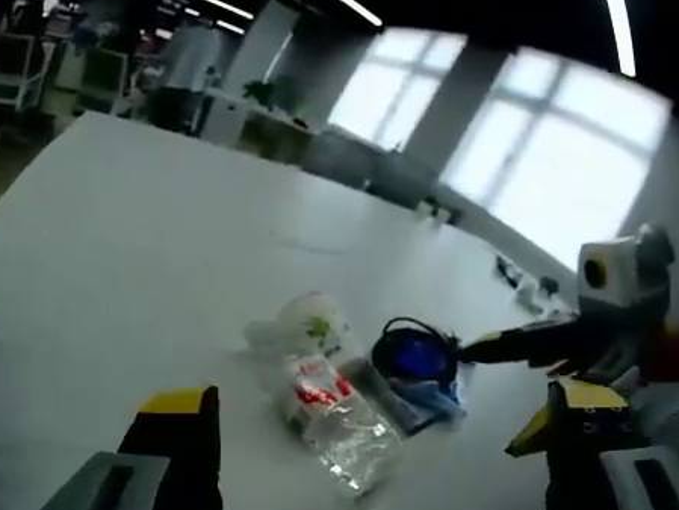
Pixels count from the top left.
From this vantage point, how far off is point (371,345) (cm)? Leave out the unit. 40.3
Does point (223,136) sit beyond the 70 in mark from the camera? yes
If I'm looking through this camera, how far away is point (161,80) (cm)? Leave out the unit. 215.8
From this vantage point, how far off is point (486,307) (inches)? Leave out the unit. 30.5
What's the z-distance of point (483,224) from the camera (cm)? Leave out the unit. 266.5
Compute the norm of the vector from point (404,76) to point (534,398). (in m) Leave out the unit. 4.003
